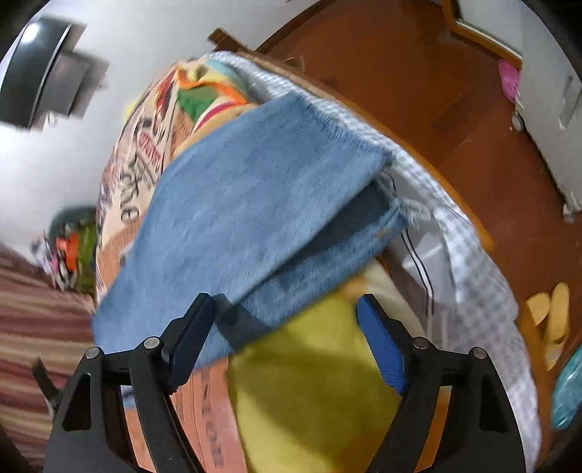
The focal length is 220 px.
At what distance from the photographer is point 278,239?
116 millimetres

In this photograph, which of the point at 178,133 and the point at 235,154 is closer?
the point at 235,154

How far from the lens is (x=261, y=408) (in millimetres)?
89

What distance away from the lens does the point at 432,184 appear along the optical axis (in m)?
0.206

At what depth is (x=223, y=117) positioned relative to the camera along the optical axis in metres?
0.174

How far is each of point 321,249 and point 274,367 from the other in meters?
0.065

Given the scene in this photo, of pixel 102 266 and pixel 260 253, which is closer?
pixel 260 253

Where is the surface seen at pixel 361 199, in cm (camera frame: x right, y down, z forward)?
(4.3, -2.4, 12.1)

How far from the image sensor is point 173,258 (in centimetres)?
14.7

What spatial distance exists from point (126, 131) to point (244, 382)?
2.404 feet

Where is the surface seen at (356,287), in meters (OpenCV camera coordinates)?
(0.037, 0.024, 0.110)

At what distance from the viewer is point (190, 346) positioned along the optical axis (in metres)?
0.078

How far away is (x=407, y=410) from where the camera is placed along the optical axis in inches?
1.58

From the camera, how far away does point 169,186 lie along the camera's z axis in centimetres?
16.4

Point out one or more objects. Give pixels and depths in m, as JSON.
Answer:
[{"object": "frayed hems", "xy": [386, 196], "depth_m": 0.122}]

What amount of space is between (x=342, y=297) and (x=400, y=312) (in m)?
0.031

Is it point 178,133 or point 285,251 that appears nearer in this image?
point 285,251

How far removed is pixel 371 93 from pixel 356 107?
55.4 centimetres
